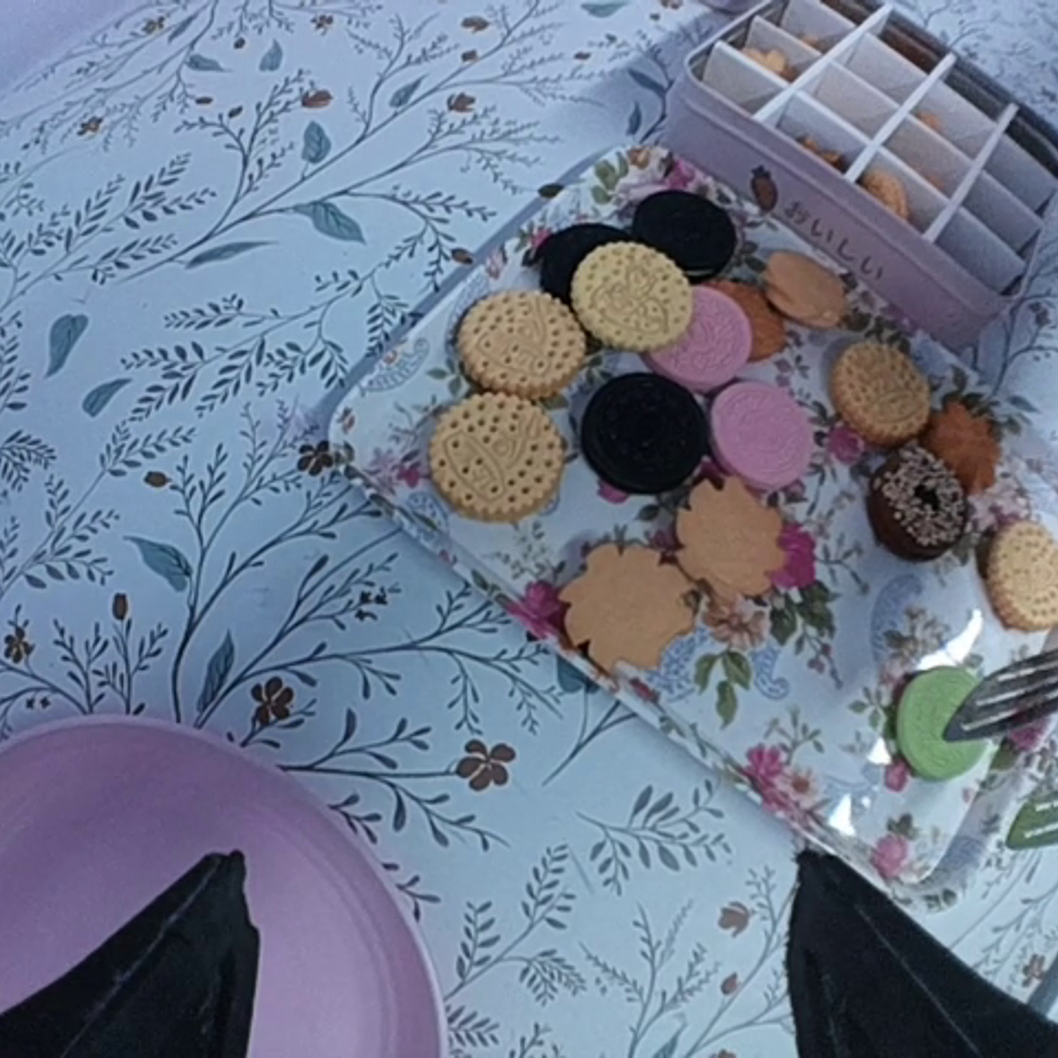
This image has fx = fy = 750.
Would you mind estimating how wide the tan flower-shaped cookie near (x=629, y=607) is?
Approximately 3.6 cm

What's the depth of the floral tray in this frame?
Approximately 25.6 cm

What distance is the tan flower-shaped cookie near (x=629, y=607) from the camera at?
Approximately 24.7 cm

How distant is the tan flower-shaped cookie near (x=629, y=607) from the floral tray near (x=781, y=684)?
Approximately 6.6 cm

